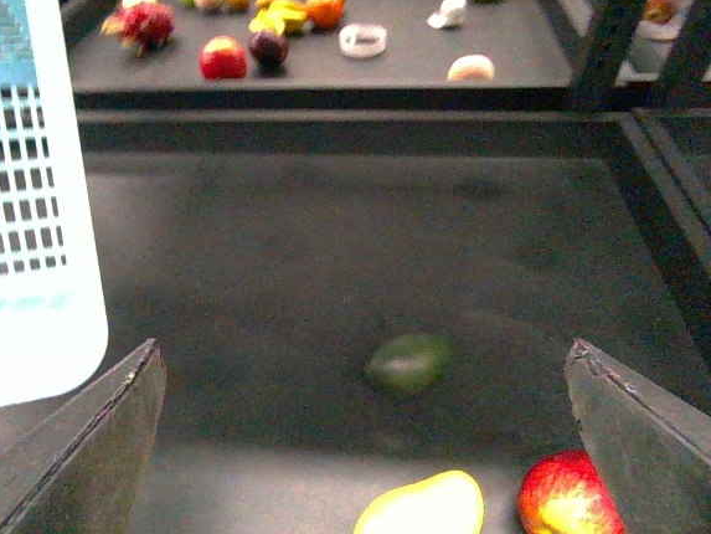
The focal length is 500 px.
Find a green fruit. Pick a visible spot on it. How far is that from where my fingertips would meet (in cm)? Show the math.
Where the fingertips would meet: pixel (353, 353), depth ≈ 10.0 cm
Green fruit: pixel (408, 363), depth ≈ 48.3 cm
Forward = object depth - fingertip depth = 48.3 - 10.0 = 38.3 cm
Right of the fingertips ≈ 8.5 cm
Down from the fingertips ≈ 9.6 cm
Total distance = sqrt(forward^2 + right^2 + down^2) = sqrt(38.3^2 + 8.5^2 + 9.6^2) = 40.4 cm
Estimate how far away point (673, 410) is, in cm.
7.5
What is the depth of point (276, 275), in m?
0.630
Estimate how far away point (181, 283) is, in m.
0.633
